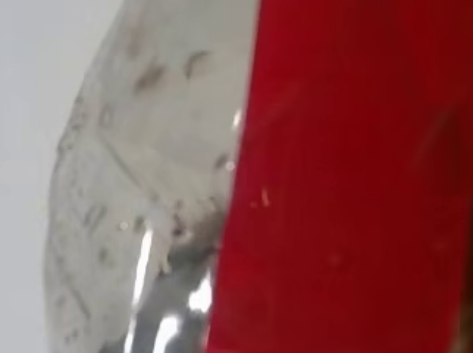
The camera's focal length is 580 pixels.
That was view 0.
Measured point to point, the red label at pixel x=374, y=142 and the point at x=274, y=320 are 47 millimetres apart.
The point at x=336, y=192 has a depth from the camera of 87 millimetres.
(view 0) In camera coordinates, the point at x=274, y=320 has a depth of 68 millimetres.
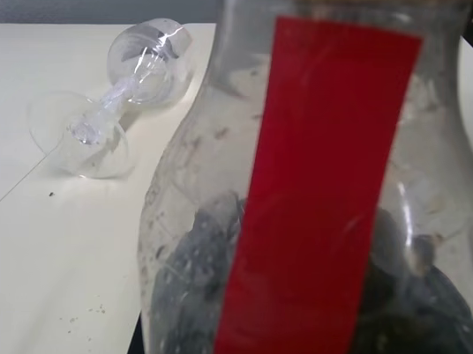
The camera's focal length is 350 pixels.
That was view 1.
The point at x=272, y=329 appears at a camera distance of 78 millimetres.
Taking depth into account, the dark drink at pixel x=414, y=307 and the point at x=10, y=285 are 208 millimetres apart.
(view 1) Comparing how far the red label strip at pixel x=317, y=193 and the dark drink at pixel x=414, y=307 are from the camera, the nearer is the dark drink.
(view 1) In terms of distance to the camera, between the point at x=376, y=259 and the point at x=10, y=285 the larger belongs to the point at x=10, y=285.
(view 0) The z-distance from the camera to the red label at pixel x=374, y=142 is 103 millimetres.
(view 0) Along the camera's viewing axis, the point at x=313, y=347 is 65 millimetres out.
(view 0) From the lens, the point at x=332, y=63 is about 108 millimetres away.
